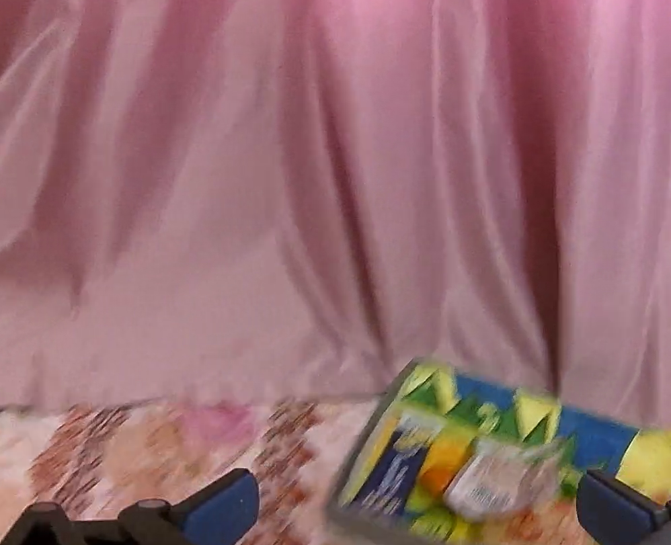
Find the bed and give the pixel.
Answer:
[78,464]

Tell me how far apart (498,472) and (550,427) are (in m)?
0.138

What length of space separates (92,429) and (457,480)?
0.310m

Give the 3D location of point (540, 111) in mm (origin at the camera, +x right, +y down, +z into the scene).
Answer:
(223, -191, 512)

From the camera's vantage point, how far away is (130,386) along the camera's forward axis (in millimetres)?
436

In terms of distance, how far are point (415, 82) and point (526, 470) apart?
40.4 cm

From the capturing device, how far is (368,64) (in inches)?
18.39

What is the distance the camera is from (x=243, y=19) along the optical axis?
52.6cm

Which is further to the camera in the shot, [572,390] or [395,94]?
[572,390]

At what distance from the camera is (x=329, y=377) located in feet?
1.757

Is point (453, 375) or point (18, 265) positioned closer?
point (18, 265)

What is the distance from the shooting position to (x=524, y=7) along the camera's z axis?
505 millimetres

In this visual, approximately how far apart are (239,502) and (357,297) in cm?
46.8

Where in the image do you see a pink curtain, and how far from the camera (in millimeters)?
(314, 154), 526 millimeters

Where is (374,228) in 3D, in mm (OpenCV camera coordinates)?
(40, -47, 529)

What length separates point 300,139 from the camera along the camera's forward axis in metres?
0.538

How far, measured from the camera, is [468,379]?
531mm

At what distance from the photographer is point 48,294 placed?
48.1 centimetres

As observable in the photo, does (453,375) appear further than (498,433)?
Yes
